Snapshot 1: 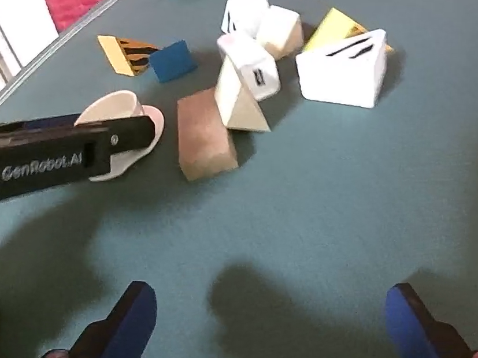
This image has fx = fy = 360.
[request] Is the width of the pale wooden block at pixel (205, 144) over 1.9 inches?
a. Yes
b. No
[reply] b.
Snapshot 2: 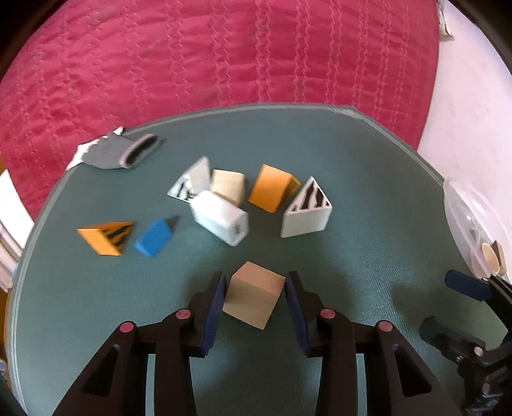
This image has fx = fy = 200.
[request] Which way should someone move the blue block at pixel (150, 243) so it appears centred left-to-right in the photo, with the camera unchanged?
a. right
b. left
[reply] a.
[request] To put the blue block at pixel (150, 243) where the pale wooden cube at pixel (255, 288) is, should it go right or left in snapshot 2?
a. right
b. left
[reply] a.
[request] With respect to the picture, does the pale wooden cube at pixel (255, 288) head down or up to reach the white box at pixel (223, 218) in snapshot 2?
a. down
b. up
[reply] b.
